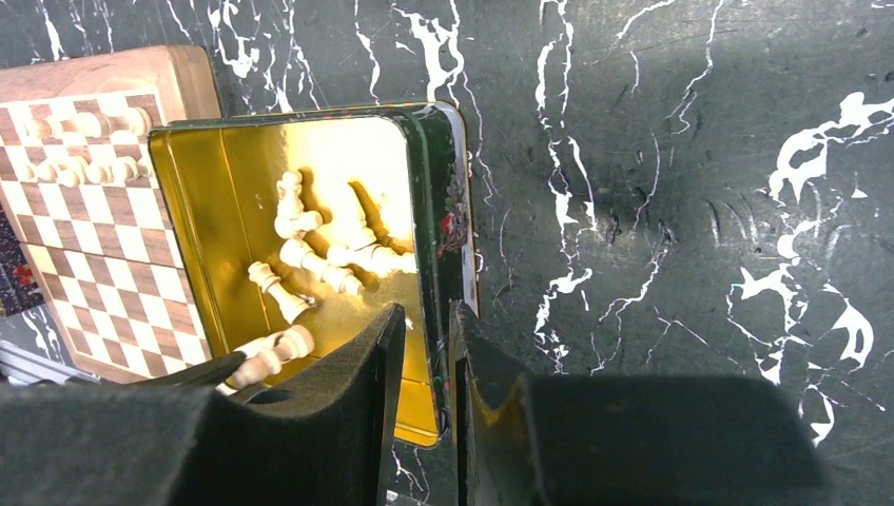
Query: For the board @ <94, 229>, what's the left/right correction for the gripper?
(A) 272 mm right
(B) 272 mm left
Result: B
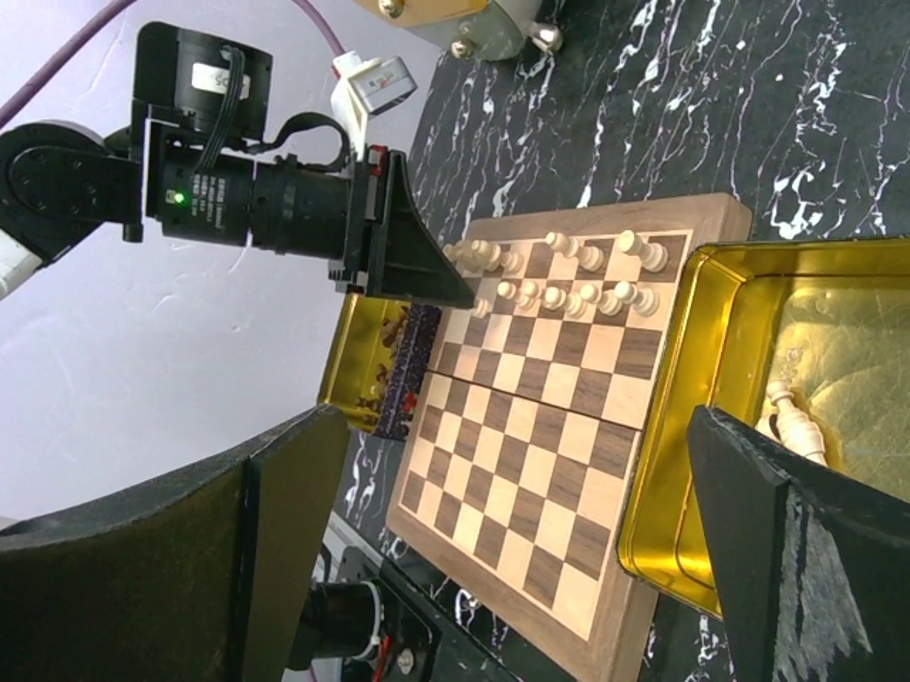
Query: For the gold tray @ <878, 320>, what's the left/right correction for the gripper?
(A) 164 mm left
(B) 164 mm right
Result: B
